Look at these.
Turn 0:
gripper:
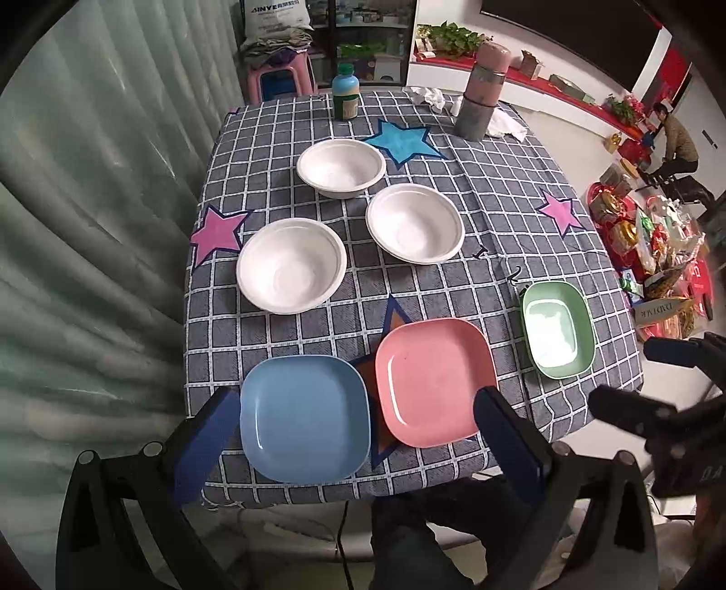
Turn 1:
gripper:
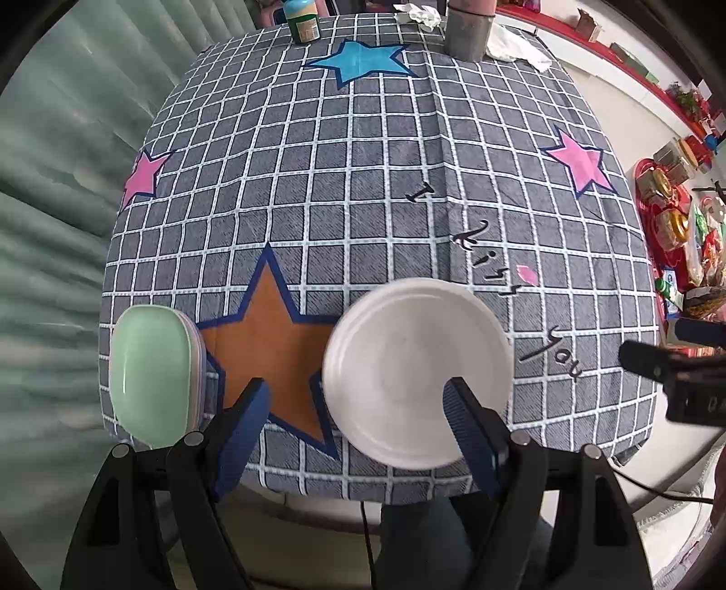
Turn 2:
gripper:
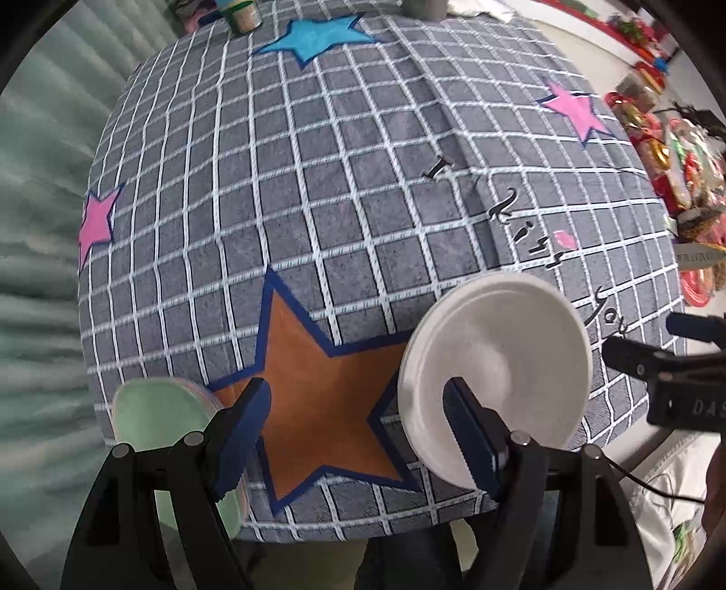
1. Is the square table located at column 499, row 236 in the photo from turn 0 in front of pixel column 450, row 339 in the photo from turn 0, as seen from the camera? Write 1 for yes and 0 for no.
0
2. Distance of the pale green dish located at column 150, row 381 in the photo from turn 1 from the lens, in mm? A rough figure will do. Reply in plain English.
208 mm.
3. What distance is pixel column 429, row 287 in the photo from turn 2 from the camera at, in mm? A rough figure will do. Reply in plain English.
Looks like 184 mm.
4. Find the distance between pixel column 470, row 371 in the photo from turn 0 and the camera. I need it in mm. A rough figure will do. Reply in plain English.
287 mm or so.
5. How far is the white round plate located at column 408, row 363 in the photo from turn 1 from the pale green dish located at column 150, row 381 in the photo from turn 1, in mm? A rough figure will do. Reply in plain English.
About 242 mm, straight-line.
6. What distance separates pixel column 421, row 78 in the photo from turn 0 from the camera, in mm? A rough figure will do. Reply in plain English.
Around 1414 mm.
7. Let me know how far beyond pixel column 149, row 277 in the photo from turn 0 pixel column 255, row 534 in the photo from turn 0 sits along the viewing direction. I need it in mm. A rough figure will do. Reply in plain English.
That's about 94 mm.
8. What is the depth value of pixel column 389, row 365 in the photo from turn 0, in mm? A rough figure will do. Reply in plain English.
287 mm, roughly.
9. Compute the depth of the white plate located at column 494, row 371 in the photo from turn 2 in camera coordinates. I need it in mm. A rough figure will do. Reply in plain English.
About 170 mm from the camera.
